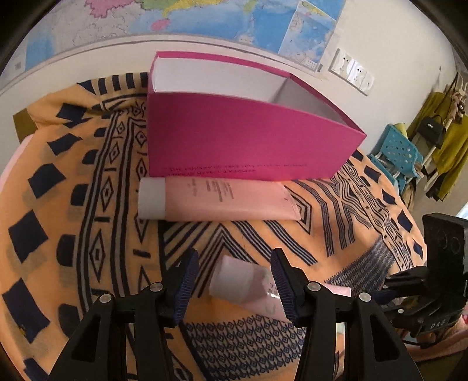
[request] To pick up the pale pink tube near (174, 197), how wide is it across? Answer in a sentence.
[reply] The true width of the pale pink tube near (174, 197) is 1.6 inches.
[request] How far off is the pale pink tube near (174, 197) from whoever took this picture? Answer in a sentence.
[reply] The pale pink tube near (174, 197) sits 5.6 inches from the camera.
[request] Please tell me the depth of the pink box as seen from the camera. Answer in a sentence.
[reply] Seen from the camera, the pink box lies at a depth of 5.0 inches.
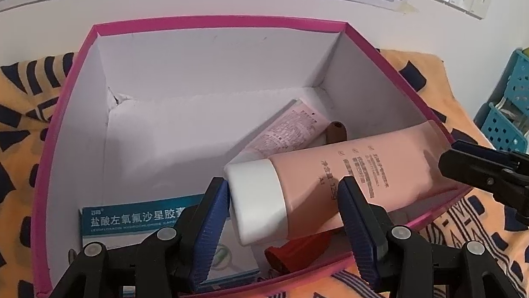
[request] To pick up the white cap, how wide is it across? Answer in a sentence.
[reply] The true width of the white cap is 0.9 inches.
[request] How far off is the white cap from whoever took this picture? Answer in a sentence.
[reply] The white cap sits 4.3 inches from the camera.
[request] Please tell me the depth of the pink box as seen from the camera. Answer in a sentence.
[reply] Seen from the camera, the pink box lies at a depth of 11.2 inches.
